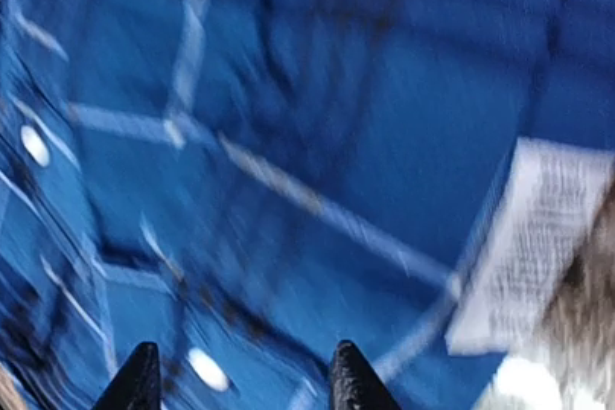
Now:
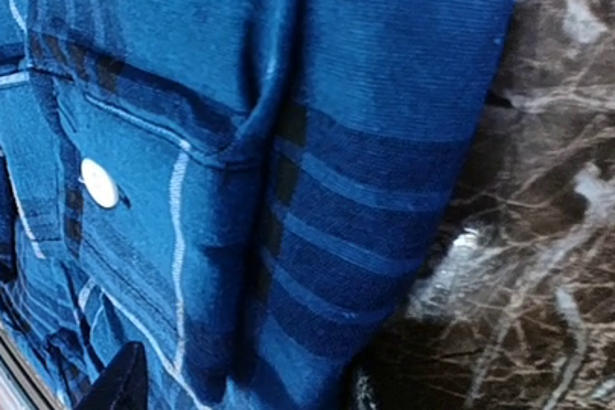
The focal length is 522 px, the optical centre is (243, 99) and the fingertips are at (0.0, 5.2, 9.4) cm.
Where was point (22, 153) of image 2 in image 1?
[126, 325]
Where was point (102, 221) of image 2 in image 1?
[203, 391]
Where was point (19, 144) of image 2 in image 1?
[126, 319]
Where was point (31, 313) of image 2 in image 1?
[64, 402]
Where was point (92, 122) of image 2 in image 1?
[228, 348]
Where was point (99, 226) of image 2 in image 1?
[198, 392]
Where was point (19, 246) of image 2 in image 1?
[62, 351]
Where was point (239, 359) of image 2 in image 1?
out of view
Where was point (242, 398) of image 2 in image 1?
out of view
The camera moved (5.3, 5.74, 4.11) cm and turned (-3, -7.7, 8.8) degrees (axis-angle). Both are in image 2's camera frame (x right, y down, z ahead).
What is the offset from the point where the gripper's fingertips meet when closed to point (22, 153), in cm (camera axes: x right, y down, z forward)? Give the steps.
Same point in image 1: (126, 325)
Lens distortion: large, but it has little effect on this depth
Corrected for the turn = (126, 325) rotated by (3, 7.7, -8.8) degrees = (232, 299)
Shift in x = 232 - 22 = 210 px
Pixels from centre = 232 - 243 = -11 px
Depth = (focal length · move right - pixels from centre · move ahead) / shift = (522 · 5.3 - (-11) · 4.11) / 210 = (2766.6 - (-45.21)) / 210 = 2811.81 / 210 = 13.4 cm
Right of the camera ≈ -6.1 cm
Down from the camera ≈ 1.5 cm
Offset = (right, down, depth) - fingertips = (-6.1, 1.5, 13.4) - (0.0, 5.2, 9.4) = (-6.1, -3.7, 4.0) cm
Between the fingers? no
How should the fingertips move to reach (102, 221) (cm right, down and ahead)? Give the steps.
Same point in image 1: (203, 391)
Lens distortion: large, but it has little effect on this depth
Corrected for the turn = (203, 391) rotated by (3, 7.7, -8.8) degrees = (315, 355)
Shift in x = 315 - 102 = 213 px
Pixels from centre = 315 - 243 = 72 px
Depth = (focal length · move right - pixels from centre · move ahead) / shift = (522 · 5.3 - 72 · 4.11) / 213 = (2766.6 - 295.92) / 213 = 2470.68 / 213 = 11.6 cm
Right of the camera ≈ -3.3 cm
Down from the camera ≈ 2.8 cm
Offset = (right, down, depth) - fingertips = (-3.3, 2.8, 11.6) - (0.0, 5.2, 9.4) = (-3.3, -2.4, 2.2) cm
Between the fingers? no
